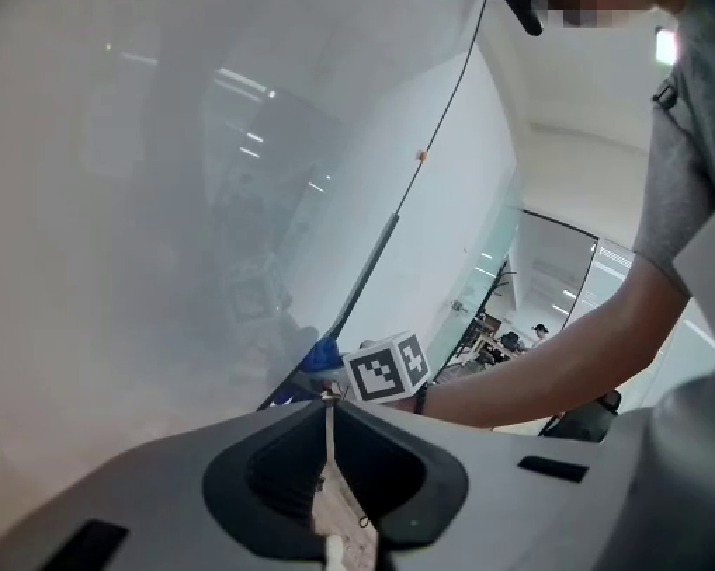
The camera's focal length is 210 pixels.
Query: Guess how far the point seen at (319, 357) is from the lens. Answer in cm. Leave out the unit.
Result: 31.9
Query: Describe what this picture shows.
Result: A gripper's view of a glossy white surface, with a person's arm reaching in beside a black-and-white patterned block and an office visible through a glass doorway in the background.
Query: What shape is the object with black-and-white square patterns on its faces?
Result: A cube
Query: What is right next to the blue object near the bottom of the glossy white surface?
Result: A black-and-white marker cube
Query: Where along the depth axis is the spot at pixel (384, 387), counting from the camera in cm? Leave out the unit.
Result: 21.5
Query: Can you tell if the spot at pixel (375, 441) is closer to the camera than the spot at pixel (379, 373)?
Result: Yes.
